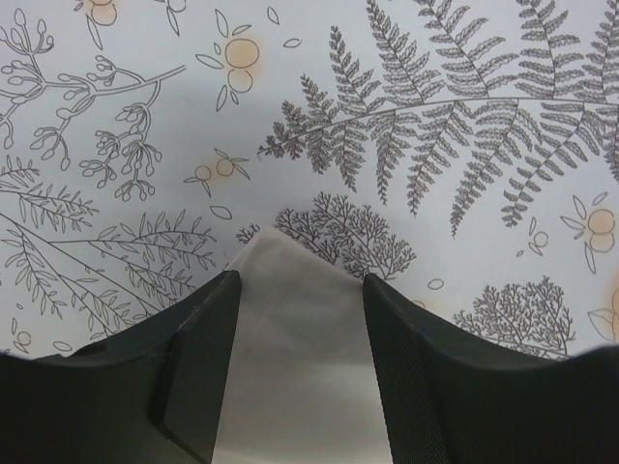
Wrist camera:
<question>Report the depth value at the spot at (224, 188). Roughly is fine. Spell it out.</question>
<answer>Fifteen centimetres</answer>
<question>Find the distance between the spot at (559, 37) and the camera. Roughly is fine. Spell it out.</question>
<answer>Fourteen centimetres</answer>
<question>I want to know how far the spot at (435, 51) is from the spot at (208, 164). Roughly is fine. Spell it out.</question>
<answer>Ten centimetres</answer>
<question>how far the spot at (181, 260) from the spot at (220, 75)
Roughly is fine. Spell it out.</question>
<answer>Seven centimetres</answer>
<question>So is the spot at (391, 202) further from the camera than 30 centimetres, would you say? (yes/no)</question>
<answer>No</answer>
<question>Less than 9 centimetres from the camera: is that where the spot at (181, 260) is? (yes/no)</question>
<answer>No</answer>
